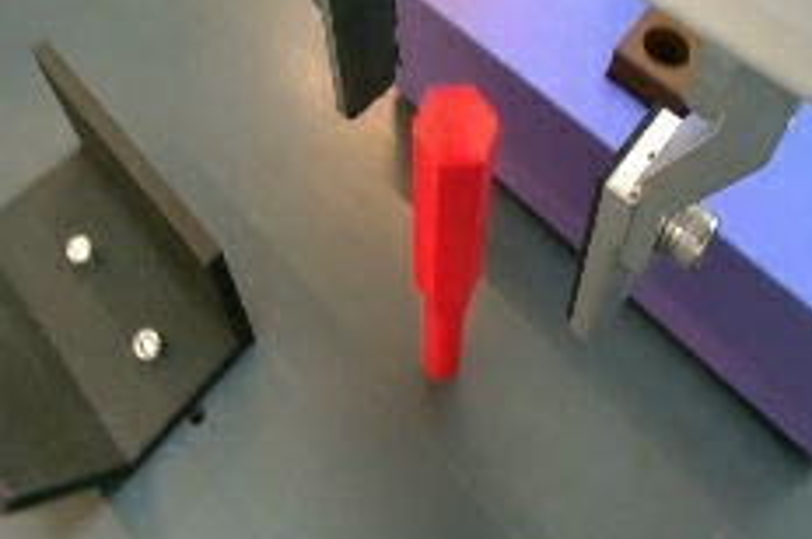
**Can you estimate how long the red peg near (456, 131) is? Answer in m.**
0.093

